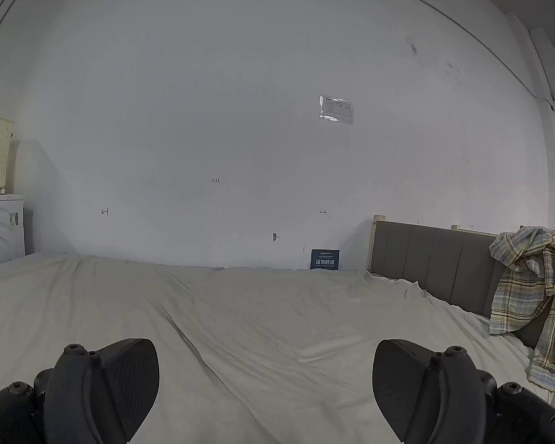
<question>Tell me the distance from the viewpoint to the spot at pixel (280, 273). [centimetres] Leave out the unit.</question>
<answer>114.7</answer>
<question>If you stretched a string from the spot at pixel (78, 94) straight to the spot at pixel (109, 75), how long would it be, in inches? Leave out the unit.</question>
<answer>9.5</answer>
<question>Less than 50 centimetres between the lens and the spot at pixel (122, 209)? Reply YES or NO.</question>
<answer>NO</answer>
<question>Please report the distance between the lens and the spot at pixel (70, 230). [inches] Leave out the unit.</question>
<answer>41.3</answer>
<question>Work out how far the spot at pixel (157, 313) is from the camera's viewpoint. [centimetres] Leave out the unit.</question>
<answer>57.4</answer>
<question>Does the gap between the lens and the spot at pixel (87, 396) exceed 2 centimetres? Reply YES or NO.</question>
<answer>YES</answer>
